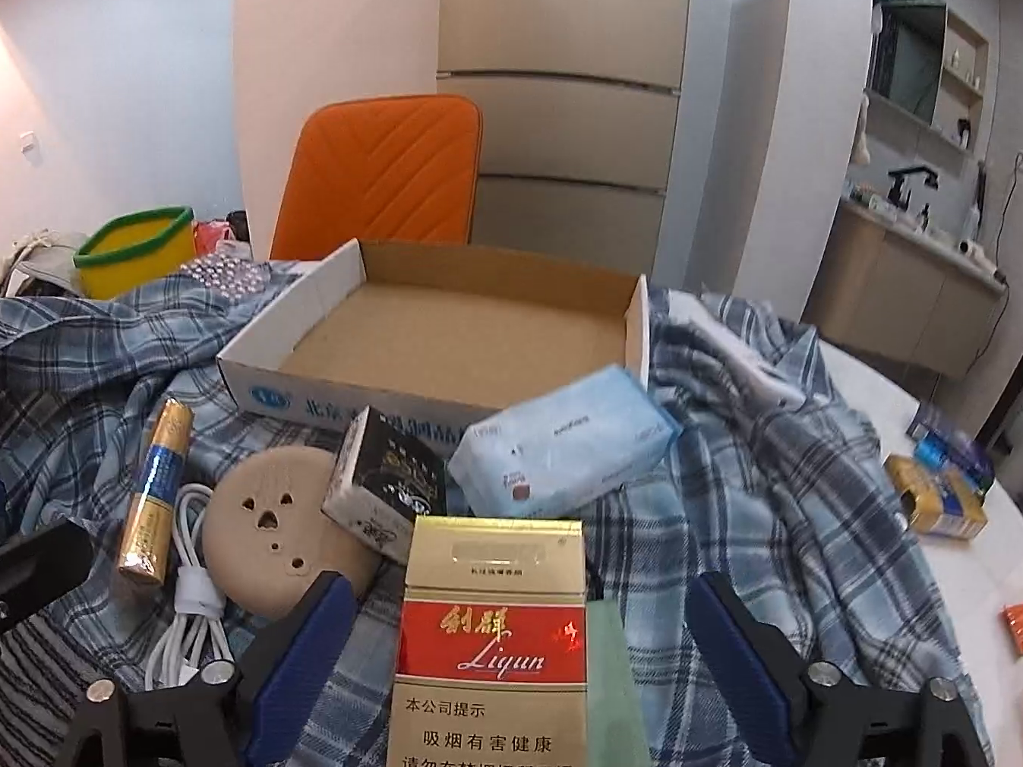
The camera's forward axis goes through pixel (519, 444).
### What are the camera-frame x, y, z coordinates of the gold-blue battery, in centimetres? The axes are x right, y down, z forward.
(-14.9, 1.7, 14.5)

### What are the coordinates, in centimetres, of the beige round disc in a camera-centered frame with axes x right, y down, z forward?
(-10.3, 3.3, 17.0)

